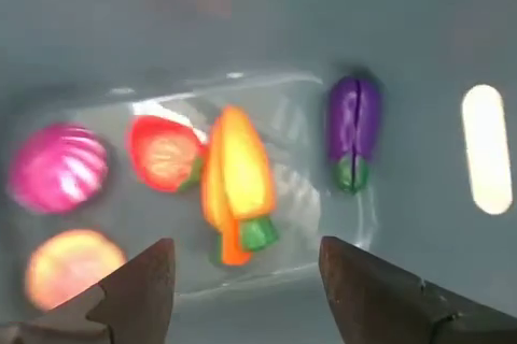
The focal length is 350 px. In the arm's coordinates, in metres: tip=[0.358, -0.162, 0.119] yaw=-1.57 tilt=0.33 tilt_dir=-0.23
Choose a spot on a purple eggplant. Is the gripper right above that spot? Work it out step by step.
Purple eggplant: at (354, 109)
Spot straight below the gripper: (220, 214)
Offset right in the picture ≈ 0.086 m
Offset up in the picture ≈ 0.066 m
Picture right, in the arm's axes = (cos(yaw), sin(yaw)) = (cos(-1.57), sin(-1.57)) = (0.001, -1.000)
Picture up, in the arm's axes = (-sin(yaw), cos(yaw)) = (1.000, 0.001)
Move = offset right * picture right + offset up * picture up = 0.086 * (0.001, -1.000) + 0.066 * (1.000, 0.001) = (0.066, -0.086) m
Goal = tip + move = (0.358, -0.162) + (0.066, -0.086) = (0.424, -0.248) m
Distance to move = sqrt(0.066^2 + (-0.086)^2) = 0.108 m
Lined up (within 0.02 m)? 0.108 >= 0.02, so no
